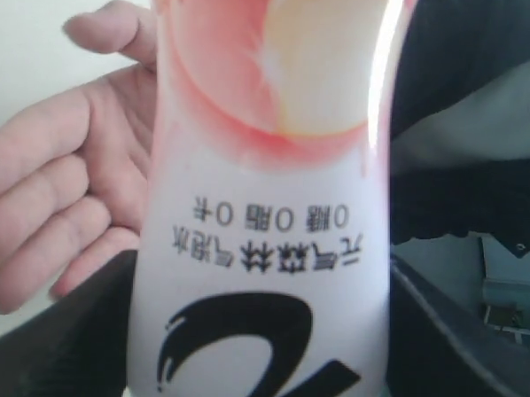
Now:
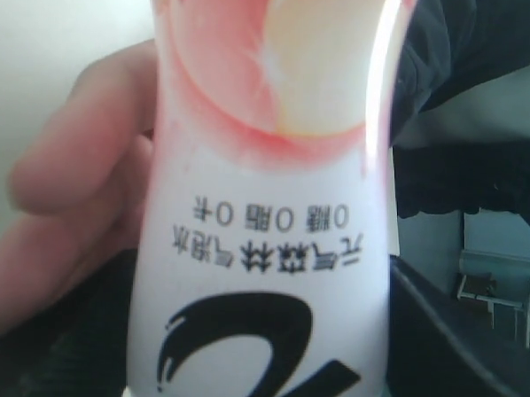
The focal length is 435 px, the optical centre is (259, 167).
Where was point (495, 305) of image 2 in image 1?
[523, 336]
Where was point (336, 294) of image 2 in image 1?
moved
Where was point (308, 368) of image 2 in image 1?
moved
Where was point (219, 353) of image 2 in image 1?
moved
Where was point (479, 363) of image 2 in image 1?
on the gripper
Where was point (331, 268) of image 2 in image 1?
moved
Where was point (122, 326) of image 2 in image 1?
on the gripper
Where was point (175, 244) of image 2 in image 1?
moved
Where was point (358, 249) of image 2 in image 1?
moved
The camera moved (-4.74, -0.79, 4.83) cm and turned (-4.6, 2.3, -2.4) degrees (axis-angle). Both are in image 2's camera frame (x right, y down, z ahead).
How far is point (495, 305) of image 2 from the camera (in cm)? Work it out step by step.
In image 1: (523, 336)
Lens distortion: small
Corrected for the turn = (523, 336) rotated by (4.6, -2.3, 2.4) degrees = (487, 304)
Shift in x = 487 - 495 = -8 px, too small to triangulate
Estimated depth ≈ 372.6 cm
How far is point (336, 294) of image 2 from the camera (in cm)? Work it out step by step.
In image 1: it moved, so can't triangulate
Estimated depth ≈ 7.4 cm
